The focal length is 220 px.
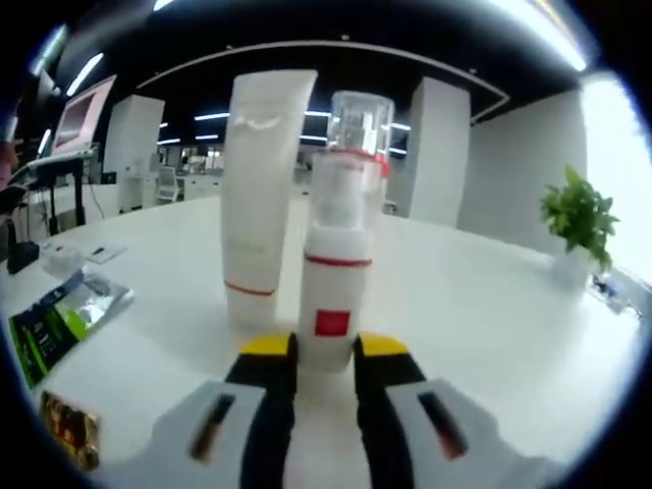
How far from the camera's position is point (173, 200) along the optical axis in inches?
101.10

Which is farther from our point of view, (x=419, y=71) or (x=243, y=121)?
(x=419, y=71)

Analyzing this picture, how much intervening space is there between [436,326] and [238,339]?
17.4 cm

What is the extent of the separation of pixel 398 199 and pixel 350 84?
2.120 metres

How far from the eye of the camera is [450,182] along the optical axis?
7.615 ft

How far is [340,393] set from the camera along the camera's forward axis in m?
0.102

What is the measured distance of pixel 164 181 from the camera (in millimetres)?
2534

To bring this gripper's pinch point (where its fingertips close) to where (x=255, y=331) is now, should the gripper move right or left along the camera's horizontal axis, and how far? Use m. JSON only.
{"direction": "left", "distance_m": 0.063}

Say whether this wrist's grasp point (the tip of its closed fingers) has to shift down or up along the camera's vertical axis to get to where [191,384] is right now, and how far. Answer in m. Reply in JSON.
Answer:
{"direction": "down", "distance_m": 0.027}

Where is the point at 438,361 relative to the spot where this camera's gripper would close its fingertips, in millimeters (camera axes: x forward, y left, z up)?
(1, -77, -37)

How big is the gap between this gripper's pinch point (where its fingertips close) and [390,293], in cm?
12.3

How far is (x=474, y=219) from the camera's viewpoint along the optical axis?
2793mm

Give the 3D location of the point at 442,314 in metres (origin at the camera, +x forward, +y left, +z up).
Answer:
(0.195, -0.127, -0.078)

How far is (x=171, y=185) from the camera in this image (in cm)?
253.9

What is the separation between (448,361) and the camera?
0.419ft

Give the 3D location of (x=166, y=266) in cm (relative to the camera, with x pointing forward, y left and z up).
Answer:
(20.4, 18.9, -3.0)

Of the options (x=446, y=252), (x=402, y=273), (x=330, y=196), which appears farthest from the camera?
(x=446, y=252)

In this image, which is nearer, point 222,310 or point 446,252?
point 222,310

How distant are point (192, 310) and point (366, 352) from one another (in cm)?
14.5

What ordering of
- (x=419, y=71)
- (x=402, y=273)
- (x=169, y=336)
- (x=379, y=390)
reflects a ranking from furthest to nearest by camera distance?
1. (x=419, y=71)
2. (x=402, y=273)
3. (x=169, y=336)
4. (x=379, y=390)

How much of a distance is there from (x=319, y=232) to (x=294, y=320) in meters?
0.108

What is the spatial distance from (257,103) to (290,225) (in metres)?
0.375

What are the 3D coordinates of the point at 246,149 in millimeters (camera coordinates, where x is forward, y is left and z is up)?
(117, 48, 57)

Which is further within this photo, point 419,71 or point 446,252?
point 419,71

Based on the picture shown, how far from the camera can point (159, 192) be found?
258.8 cm

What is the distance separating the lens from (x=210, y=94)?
3.284m

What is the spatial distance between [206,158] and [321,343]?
212.31 inches
